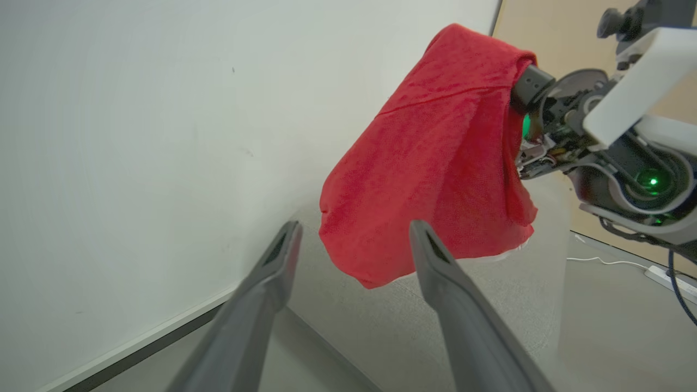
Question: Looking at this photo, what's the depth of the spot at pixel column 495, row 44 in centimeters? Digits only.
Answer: 18.0

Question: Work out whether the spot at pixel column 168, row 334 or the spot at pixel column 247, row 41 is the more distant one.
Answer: spot at pixel column 168, row 334

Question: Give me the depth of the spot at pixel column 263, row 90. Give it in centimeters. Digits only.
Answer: 57.5

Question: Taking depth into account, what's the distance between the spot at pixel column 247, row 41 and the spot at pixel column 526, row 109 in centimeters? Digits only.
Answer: 52.3

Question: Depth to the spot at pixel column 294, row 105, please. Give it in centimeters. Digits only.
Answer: 65.3

